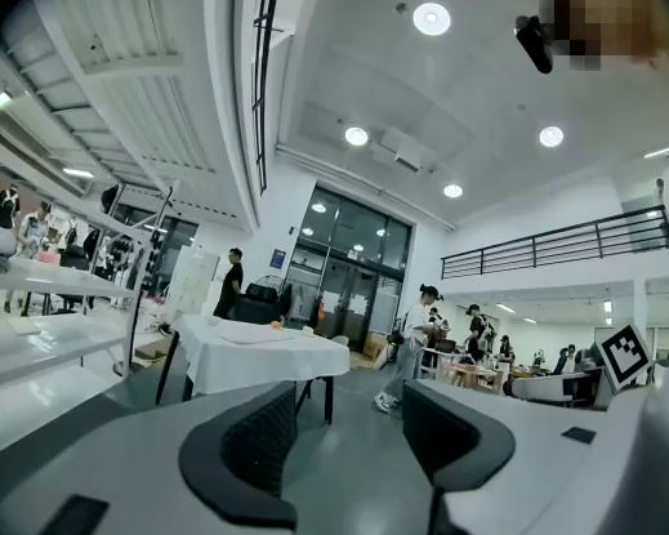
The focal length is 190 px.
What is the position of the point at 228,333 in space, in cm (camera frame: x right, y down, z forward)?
(-63.5, 38.1, 105.3)

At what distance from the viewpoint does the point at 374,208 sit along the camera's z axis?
6.209 metres

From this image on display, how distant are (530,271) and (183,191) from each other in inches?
322.01

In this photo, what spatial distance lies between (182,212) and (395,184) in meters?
6.171

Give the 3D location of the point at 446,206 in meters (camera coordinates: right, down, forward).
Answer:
(4.061, -2.298, 6.375)

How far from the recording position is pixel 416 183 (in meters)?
5.938

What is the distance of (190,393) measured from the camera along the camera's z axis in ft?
2.324

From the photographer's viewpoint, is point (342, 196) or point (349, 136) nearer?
point (349, 136)

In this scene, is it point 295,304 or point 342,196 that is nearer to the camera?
point 295,304

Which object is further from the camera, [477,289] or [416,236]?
[416,236]

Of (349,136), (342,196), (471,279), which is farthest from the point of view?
(342,196)

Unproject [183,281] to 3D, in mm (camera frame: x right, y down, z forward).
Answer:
(-3362, 257, 3785)

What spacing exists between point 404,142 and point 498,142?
2.577 metres

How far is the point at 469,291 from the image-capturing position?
488.7 centimetres

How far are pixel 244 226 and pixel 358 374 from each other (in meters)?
4.064

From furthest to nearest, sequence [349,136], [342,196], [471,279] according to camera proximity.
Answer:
[342,196] > [471,279] > [349,136]

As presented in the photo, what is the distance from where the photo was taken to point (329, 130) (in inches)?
199.80

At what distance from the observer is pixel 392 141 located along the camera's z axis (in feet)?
14.549

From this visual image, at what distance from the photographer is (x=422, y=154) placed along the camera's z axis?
14.797ft

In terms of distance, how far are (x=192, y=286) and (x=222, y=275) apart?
0.714 m

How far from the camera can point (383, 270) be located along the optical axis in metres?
6.001

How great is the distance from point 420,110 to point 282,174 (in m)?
3.993

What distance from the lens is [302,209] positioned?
5.314 meters
